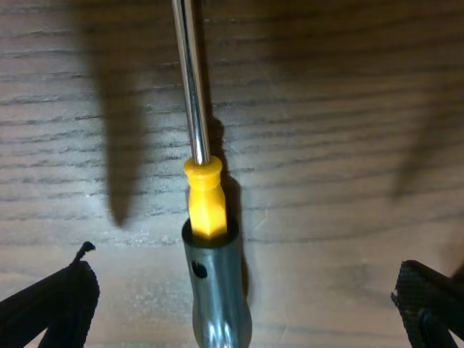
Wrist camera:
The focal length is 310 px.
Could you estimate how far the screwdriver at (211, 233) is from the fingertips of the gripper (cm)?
The screwdriver at (211, 233) lies roughly 1.9cm from the fingertips.

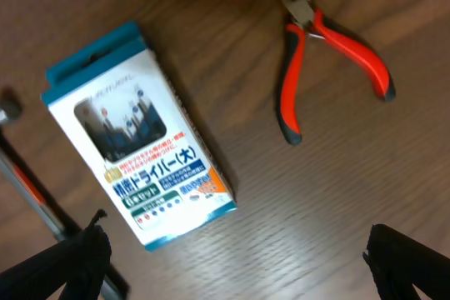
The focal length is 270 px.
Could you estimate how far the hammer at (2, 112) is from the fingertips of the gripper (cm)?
The hammer at (2, 112) lies roughly 18.7cm from the fingertips.

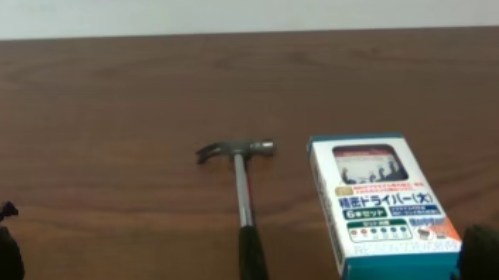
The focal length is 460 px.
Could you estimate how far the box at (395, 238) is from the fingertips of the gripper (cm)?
The box at (395, 238) lies roughly 22.1cm from the fingertips.

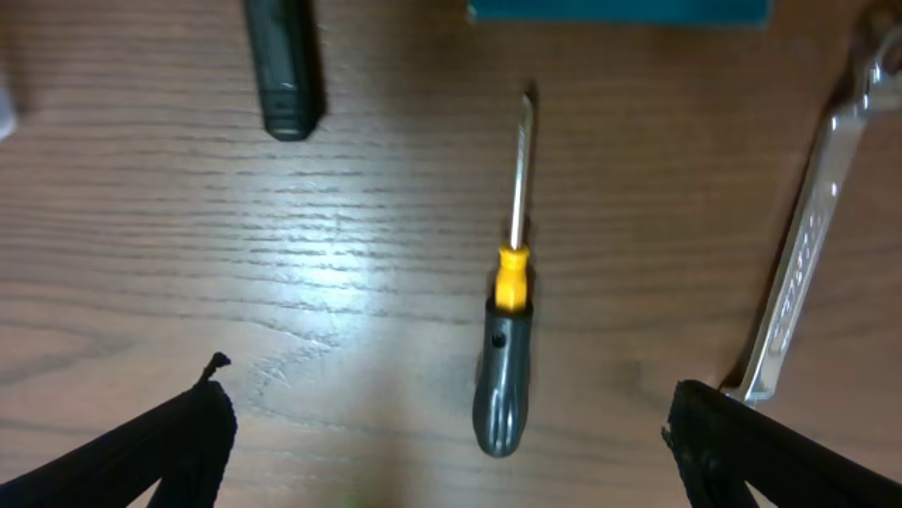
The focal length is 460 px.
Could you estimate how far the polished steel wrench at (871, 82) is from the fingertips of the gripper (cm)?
The polished steel wrench at (871, 82) lies roughly 15.1cm from the fingertips.

